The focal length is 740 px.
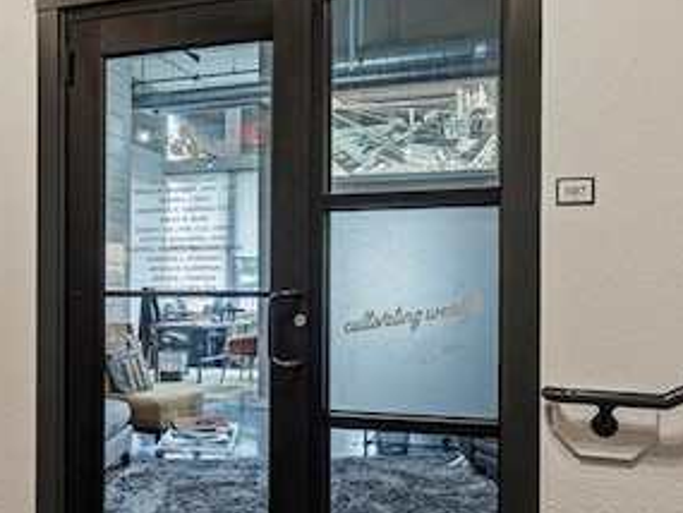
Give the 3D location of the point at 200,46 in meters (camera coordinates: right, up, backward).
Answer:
(-0.54, 0.78, -2.79)

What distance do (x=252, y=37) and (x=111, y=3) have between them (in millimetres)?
614

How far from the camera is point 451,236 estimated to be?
101 inches

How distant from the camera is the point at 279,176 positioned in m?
2.67

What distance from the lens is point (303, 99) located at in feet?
8.71

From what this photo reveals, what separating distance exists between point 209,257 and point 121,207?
43 cm

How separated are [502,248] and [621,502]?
85 cm

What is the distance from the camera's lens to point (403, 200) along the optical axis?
257 cm

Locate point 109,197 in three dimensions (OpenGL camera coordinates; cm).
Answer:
(-92, 23, -287)

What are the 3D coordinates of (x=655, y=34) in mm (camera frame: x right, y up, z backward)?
(919, 655, -2393)

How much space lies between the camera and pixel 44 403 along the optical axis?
281cm

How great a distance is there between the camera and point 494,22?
2594mm

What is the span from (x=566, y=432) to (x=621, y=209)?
0.70 meters

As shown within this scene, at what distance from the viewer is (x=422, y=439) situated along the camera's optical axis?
8.40 ft

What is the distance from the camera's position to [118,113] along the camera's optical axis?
9.48 feet

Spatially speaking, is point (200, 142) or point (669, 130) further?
point (200, 142)

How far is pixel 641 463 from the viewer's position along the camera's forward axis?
2317 mm

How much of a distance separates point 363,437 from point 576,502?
0.70 meters

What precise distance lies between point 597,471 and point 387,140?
1.26 metres
